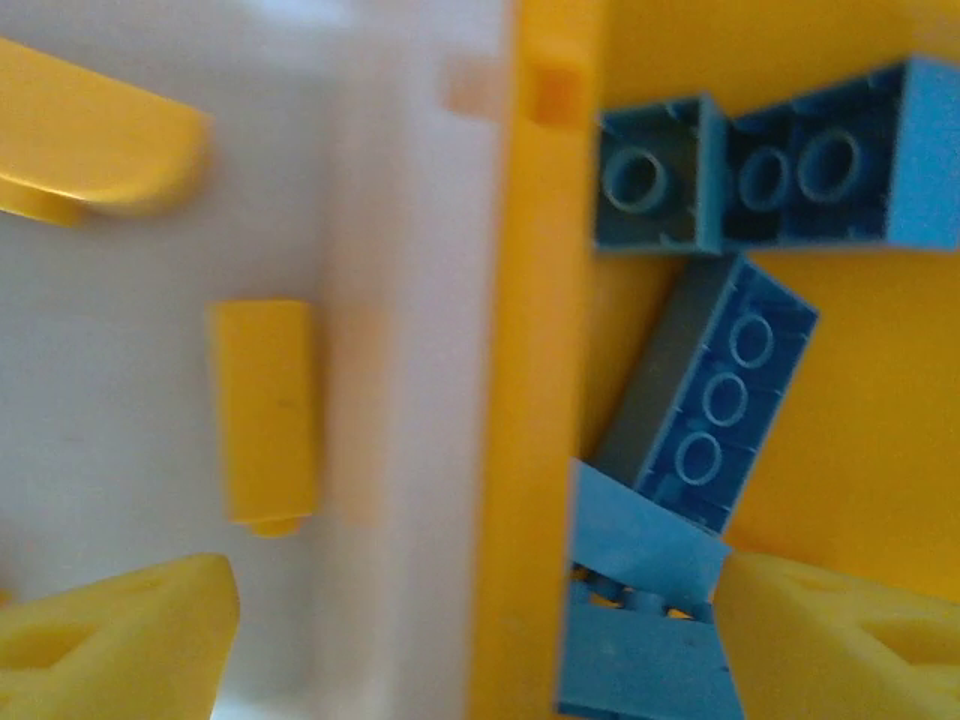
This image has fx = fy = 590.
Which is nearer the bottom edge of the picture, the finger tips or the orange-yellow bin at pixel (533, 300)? the finger tips
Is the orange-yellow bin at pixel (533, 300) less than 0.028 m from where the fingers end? no
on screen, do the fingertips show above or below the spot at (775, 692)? above
